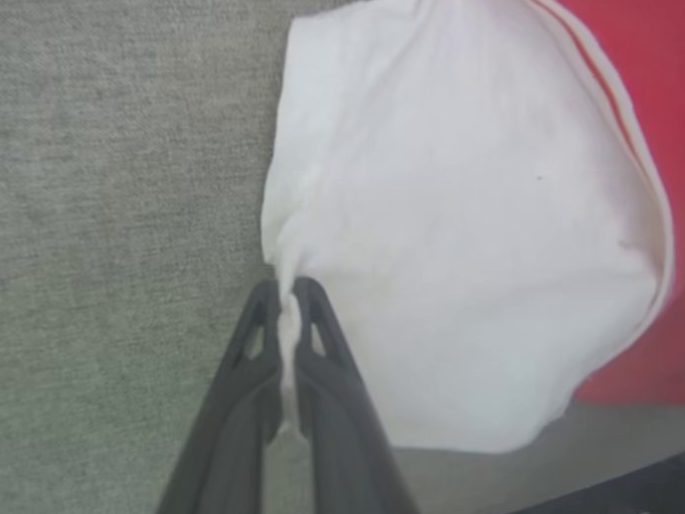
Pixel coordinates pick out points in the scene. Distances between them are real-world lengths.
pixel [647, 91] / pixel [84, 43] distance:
17 cm
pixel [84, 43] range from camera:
12 cm
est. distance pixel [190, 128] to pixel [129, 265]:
4 cm
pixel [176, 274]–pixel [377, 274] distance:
5 cm
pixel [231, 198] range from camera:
13 cm
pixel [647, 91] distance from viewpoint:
16 cm
